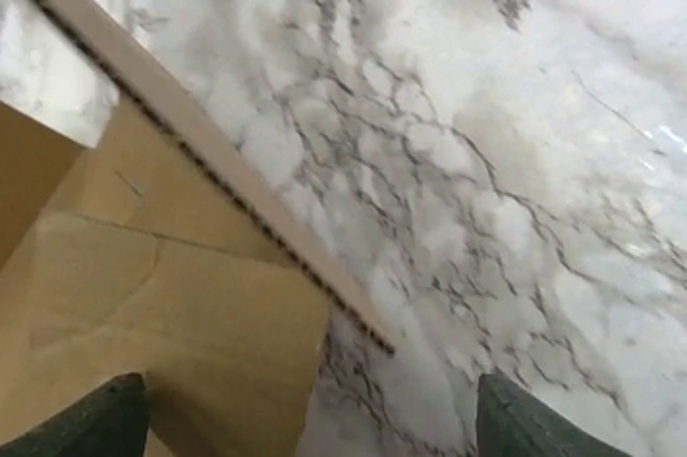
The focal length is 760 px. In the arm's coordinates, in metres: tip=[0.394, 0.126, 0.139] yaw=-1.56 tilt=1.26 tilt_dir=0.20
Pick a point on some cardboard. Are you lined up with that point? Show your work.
Cardboard: at (58, 268)
Where the gripper would land, going straight down: (308, 393)
Offset right in the picture ≈ -0.047 m
Offset up in the picture ≈ 0.028 m
Picture right, in the arm's axes = (cos(yaw), sin(yaw)) = (cos(-1.56), sin(-1.56)) = (0.011, -1.000)
Picture up, in the arm's axes = (-sin(yaw), cos(yaw)) = (1.000, 0.011)
Move = offset right × picture right + offset up × picture up = -0.047 × (0.011, -1.000) + 0.028 × (1.000, 0.011) = (0.027, 0.047) m
Goal = tip + move = (0.394, 0.126) + (0.027, 0.047) = (0.421, 0.173) m
Length of the move = √(0.027² + 0.047²) = 0.054 m
Lined up (within 0.02 m)? 0.054 ≥ 0.02, so no
